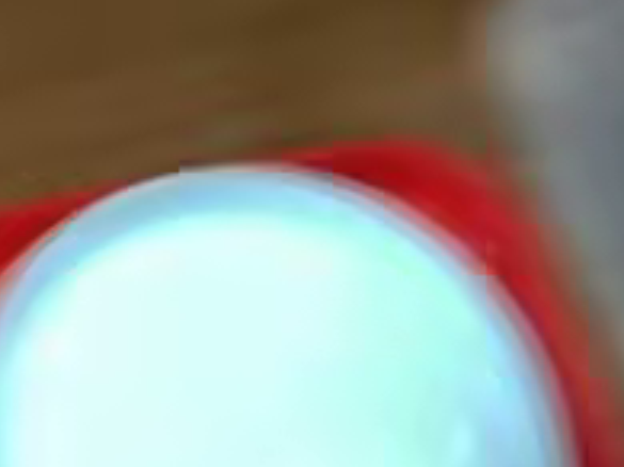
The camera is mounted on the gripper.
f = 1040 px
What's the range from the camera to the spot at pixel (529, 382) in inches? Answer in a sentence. Measured from the camera, the spot at pixel (529, 382) is 14.2 inches away.
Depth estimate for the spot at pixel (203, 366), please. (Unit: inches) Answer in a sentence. From the lens, the spot at pixel (203, 366) is about 12.7 inches away.
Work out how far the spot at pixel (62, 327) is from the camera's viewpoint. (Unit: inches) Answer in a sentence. In camera coordinates, the spot at pixel (62, 327) has a depth of 12.3 inches.
